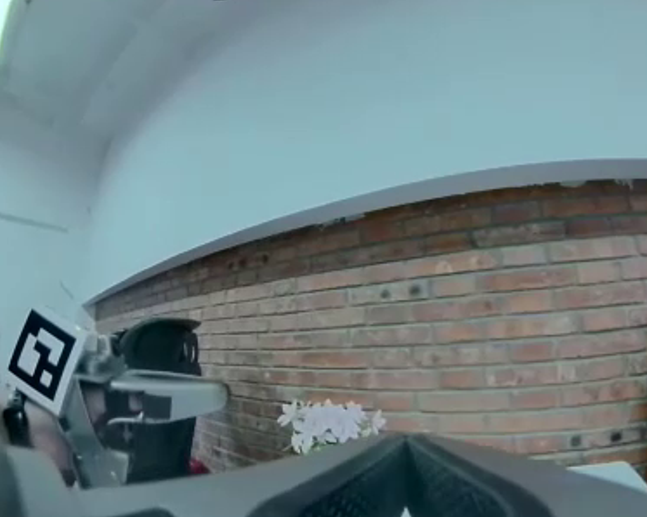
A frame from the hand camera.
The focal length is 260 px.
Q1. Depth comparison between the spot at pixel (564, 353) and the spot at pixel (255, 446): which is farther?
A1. spot at pixel (255, 446)

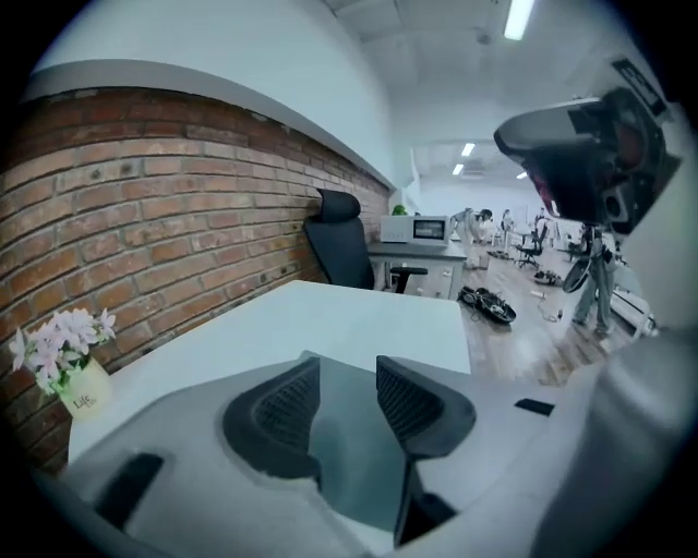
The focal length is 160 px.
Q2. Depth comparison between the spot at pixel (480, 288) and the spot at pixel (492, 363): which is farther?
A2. spot at pixel (480, 288)

